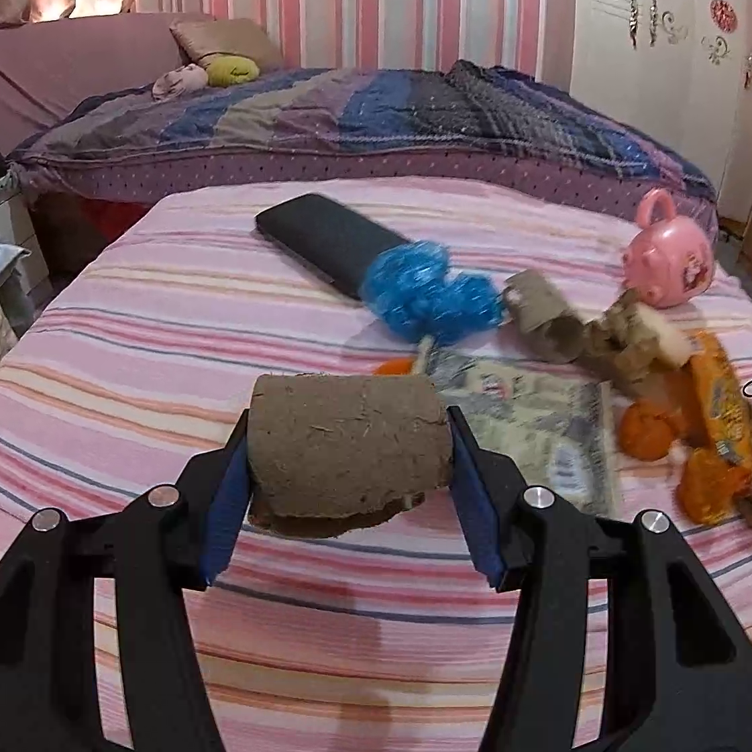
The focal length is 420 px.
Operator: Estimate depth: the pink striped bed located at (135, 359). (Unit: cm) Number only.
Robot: 25.0
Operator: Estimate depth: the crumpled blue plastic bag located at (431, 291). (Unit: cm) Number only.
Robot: 25.2
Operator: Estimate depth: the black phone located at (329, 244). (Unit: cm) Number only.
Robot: 34.3
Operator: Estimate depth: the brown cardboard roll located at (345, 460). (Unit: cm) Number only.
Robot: 9.8
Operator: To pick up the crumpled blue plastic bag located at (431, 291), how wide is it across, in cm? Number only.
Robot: 5.5
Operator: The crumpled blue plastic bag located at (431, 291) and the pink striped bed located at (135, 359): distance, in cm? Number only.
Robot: 19.8
